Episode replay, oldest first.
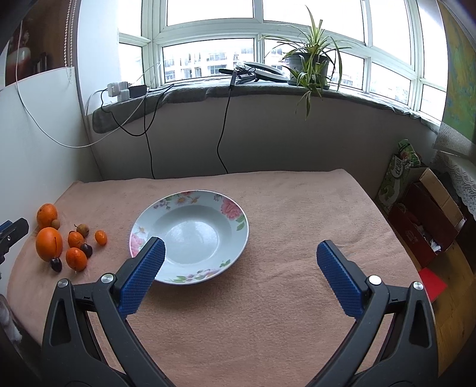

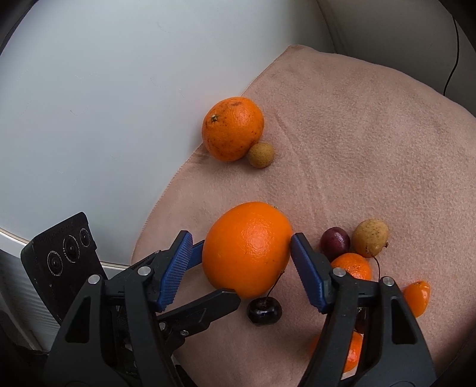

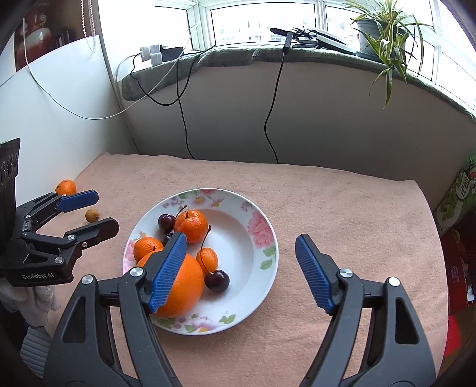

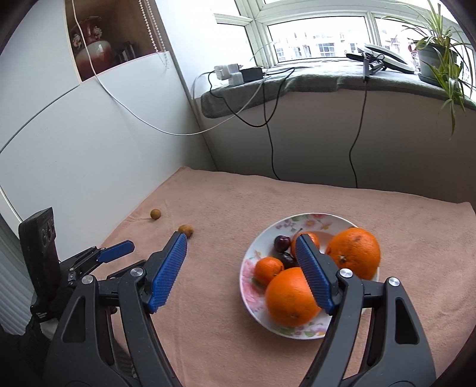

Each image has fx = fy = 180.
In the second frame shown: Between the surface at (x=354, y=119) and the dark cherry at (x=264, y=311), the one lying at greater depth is the surface at (x=354, y=119).
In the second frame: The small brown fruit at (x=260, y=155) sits 17.4 centimetres from the camera.
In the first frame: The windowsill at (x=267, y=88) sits 44.6 centimetres from the camera.
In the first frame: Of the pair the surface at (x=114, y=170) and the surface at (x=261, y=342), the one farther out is the surface at (x=114, y=170).
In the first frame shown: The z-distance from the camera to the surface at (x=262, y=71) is 62.5 centimetres.
